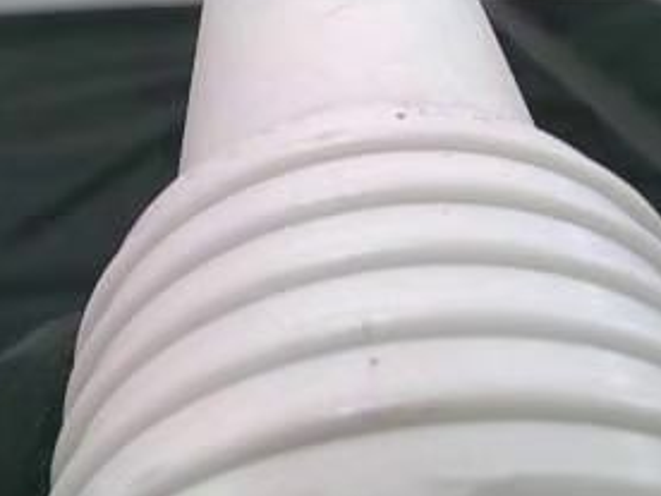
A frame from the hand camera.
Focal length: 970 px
the depth at pixel column 549, row 449? Measure in meters. Number only.
0.053
From where this photo was taken, how far away is pixel column 353, row 147? Measure in meters. Number only.
0.061
Estimate depth: pixel column 358, row 276. Measure in meters. Number only.
0.056
How far would I have to move to get from pixel column 116, row 171 to pixel column 8, row 420 in a straight line? Measure in meters. Number only.
0.323
how far apart pixel column 353, row 147 and pixel column 549, row 449
Measure in meters. Number only.
0.022
